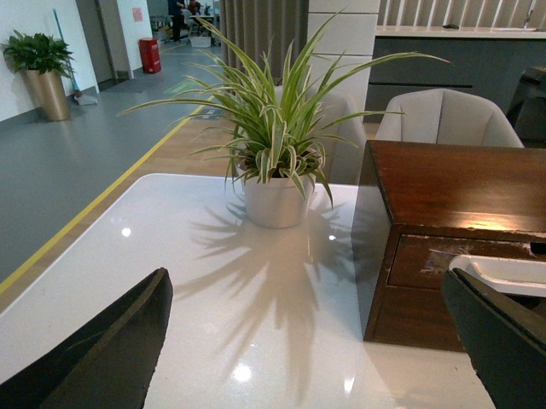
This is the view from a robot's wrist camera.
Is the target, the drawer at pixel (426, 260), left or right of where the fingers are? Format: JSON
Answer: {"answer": "right"}
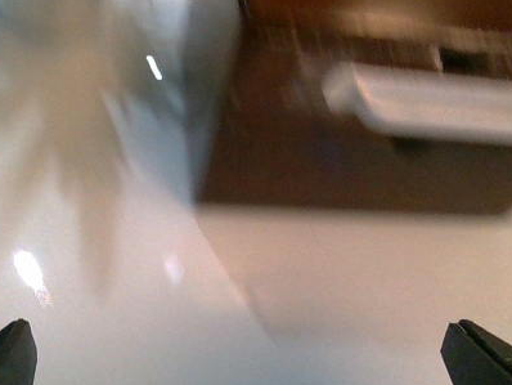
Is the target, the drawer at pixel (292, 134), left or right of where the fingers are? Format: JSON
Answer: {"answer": "right"}
